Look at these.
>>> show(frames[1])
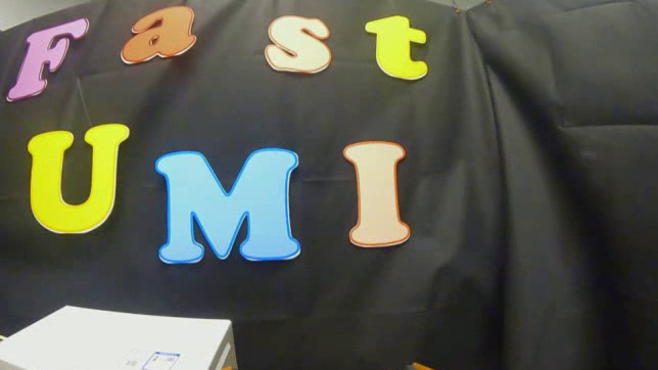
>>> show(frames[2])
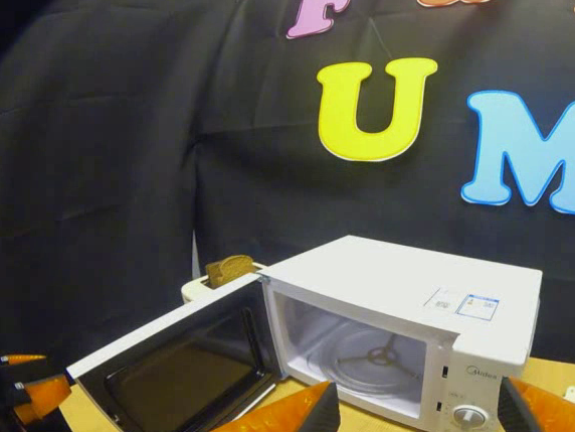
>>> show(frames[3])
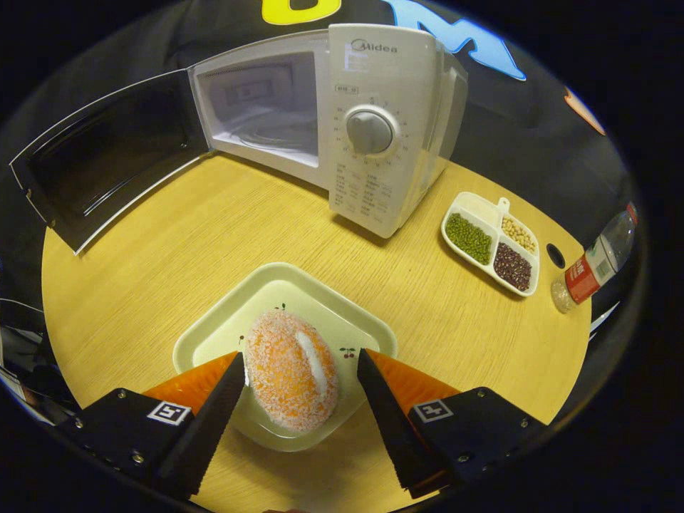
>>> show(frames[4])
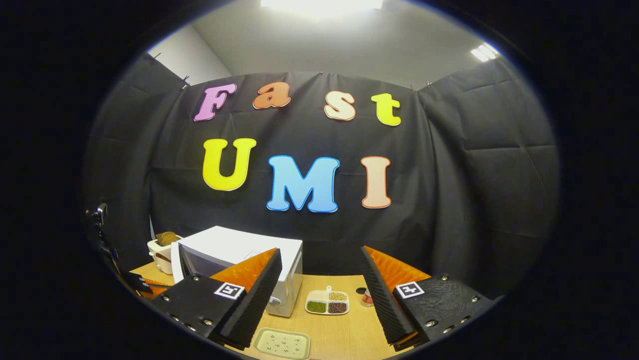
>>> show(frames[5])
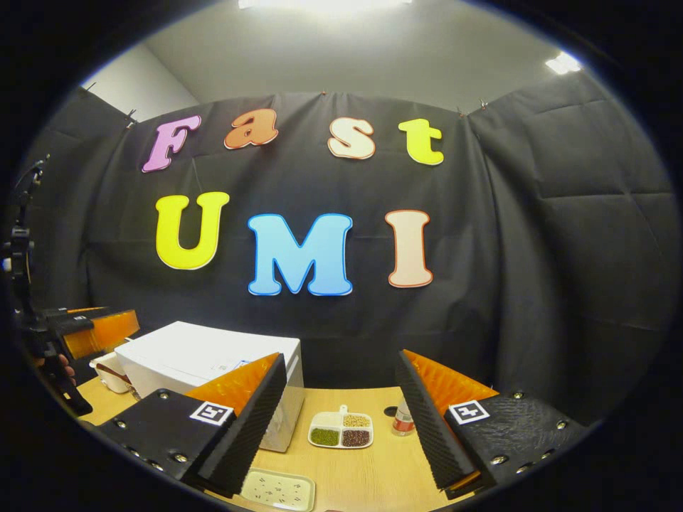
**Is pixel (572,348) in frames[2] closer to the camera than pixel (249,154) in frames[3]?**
No

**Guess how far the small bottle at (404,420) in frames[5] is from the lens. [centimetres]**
About 36 centimeters

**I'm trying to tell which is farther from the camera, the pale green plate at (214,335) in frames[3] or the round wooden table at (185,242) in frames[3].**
The round wooden table

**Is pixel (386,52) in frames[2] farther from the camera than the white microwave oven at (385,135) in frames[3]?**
Yes

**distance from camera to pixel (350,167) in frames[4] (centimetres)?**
About 78 centimeters

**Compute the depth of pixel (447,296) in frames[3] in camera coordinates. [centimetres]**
About 22 centimeters

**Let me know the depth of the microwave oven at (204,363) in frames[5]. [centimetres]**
About 35 centimeters

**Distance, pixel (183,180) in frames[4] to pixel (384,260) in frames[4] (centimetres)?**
About 105 centimeters

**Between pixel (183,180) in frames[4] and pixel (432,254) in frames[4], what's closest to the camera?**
Pixel (432,254) in frames[4]

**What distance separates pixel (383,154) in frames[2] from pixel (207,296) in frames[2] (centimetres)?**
About 55 centimeters

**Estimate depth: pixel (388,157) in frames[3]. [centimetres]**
About 16 centimeters

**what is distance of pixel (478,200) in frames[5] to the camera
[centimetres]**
About 70 centimeters

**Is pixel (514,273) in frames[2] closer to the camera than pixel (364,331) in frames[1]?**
Yes

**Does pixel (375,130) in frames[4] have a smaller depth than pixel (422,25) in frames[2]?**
No

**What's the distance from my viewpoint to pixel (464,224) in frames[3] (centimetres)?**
About 28 centimeters

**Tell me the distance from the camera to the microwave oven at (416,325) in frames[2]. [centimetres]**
About 33 centimeters

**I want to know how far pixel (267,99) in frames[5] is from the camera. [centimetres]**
About 76 centimeters

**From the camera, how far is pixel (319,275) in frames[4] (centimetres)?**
About 74 centimeters

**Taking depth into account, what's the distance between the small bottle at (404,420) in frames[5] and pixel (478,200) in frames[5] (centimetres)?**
About 81 centimeters

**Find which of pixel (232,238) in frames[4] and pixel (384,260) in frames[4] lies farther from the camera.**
Pixel (232,238) in frames[4]

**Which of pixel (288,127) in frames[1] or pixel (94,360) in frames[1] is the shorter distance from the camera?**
Pixel (94,360) in frames[1]

